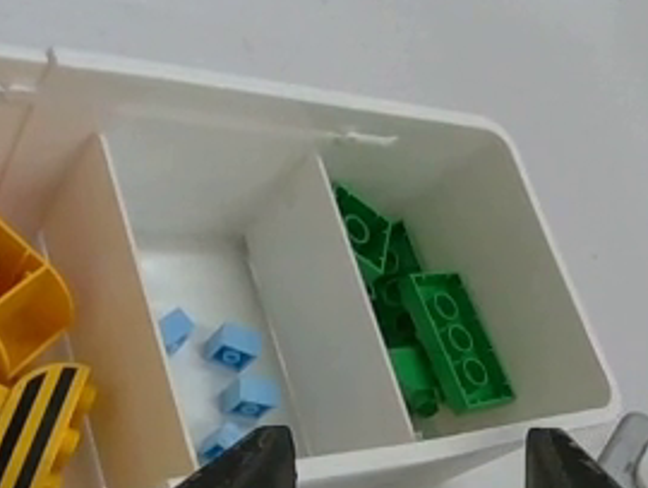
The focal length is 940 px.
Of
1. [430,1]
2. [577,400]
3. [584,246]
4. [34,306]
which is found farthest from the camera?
[430,1]

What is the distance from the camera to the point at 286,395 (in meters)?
0.386

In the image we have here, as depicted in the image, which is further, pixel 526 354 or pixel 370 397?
pixel 526 354

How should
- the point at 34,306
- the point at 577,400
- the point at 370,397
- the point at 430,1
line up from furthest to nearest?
the point at 430,1
the point at 577,400
the point at 370,397
the point at 34,306

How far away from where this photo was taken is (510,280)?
402mm

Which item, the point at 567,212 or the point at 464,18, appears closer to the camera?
the point at 567,212

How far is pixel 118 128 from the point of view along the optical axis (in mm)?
331

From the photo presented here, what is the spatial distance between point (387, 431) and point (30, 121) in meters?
0.157

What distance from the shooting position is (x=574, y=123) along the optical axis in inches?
25.46

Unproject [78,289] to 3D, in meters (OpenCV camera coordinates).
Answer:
(-0.084, 0.017, 0.339)

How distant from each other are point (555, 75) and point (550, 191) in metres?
0.120

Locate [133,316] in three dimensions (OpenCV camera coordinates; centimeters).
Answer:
(-5.9, 2.3, 30.6)

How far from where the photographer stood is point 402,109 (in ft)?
1.250

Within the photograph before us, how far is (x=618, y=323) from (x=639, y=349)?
0.070 feet

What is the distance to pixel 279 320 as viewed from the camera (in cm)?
39.6

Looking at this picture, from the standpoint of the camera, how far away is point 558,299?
0.383 meters

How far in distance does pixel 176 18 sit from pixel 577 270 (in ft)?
0.871

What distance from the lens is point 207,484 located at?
0.380 feet

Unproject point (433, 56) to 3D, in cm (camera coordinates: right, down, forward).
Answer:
(6.9, -11.4, 59.0)

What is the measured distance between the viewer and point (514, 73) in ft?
2.089

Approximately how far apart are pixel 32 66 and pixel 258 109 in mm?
79

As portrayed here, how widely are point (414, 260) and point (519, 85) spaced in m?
0.244
